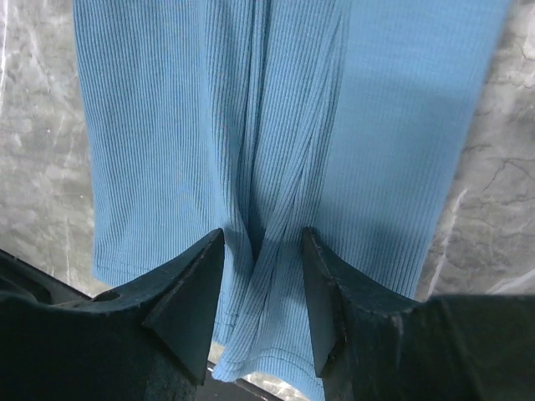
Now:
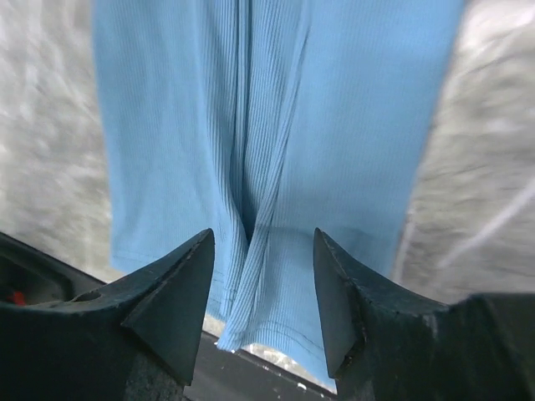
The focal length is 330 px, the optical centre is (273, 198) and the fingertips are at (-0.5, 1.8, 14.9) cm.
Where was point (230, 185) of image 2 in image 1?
[236, 192]
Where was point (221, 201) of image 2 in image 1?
[226, 209]
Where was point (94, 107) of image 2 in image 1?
[75, 100]
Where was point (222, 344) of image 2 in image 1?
[218, 374]
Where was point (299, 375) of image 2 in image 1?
out of view
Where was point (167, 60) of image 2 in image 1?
[165, 45]
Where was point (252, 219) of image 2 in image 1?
[260, 234]
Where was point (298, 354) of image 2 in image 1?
[303, 384]
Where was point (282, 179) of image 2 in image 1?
[300, 187]
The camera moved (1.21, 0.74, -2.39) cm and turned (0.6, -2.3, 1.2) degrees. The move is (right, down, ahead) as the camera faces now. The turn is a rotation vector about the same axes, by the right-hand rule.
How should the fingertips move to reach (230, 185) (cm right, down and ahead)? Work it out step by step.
In image 1: (236, 192)
Lens distortion: small
Without the rotation = (236, 192) rotated by (-0.6, 2.3, -1.2) degrees = (249, 196)
Shift in x = 249 - 230 = 19 px
Pixels from centre = 249 - 273 = -24 px
Depth = (focal length * move right - pixels from centre * move ahead) / shift = (330 * 1.21 - (-24) * (-2.39)) / 19 = (399.3 - 57.36) / 19 = 341.94 / 19 = 18.0 cm
Right of the camera = (x - centre x) * depth / focal length = (230 - 273) * 18.0 / 330 = -2.3 cm
Down from the camera = (y - centre y) * depth / focal length = (185 - 198) * 18.0 / 330 = -0.7 cm
Offset = (right, down, depth) - fingertips = (-2.3, -0.7, 18.0) - (-0.5, 1.8, 14.9) = (-1.8, -2.5, 3.1) cm
Between the fingers? no
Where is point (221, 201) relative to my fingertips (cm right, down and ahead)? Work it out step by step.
In image 1: (226, 209)
Lens distortion: small
Without the rotation = (226, 209) rotated by (-0.6, 2.3, -1.2) degrees = (240, 213)
Shift in x = 240 - 221 = 19 px
Pixels from centre = 240 - 273 = -33 px
Depth = (focal length * move right - pixels from centre * move ahead) / shift = (330 * 1.21 - (-33) * (-2.39)) / 19 = (399.3 - 78.87) / 19 = 320.43 / 19 = 16.9 cm
Right of the camera = (x - centre x) * depth / focal length = (221 - 273) * 16.9 / 330 = -2.7 cm
Down from the camera = (y - centre y) * depth / focal length = (201 - 198) * 16.9 / 330 = 0.2 cm
Offset = (right, down, depth) - fingertips = (-2.7, 0.2, 16.9) - (-0.5, 1.8, 14.9) = (-2.2, -1.6, 2.0) cm
Between the fingers? no
